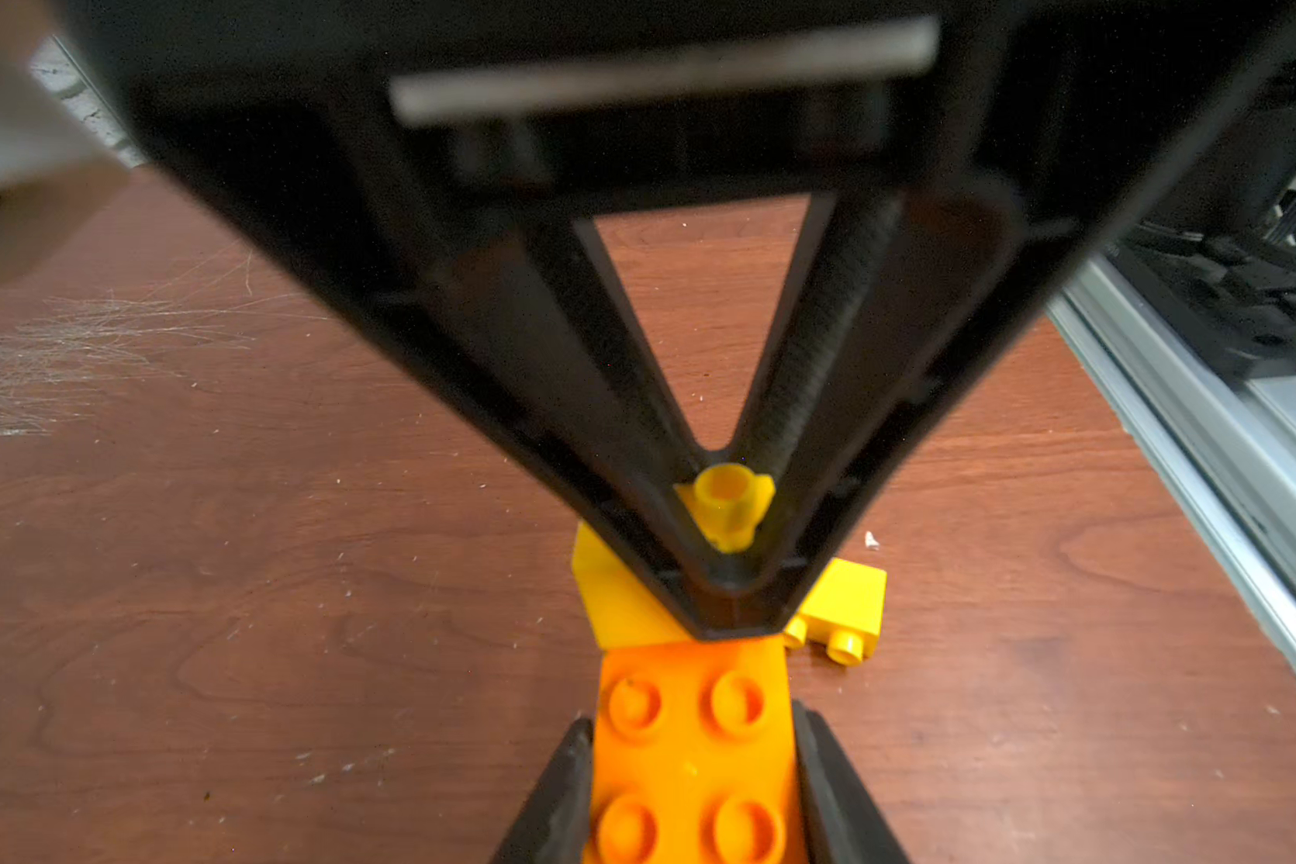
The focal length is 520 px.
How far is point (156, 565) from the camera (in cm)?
19.6
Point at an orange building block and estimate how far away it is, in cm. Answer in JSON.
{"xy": [699, 827], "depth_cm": 7.9}
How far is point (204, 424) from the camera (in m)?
0.245
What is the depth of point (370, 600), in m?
0.177
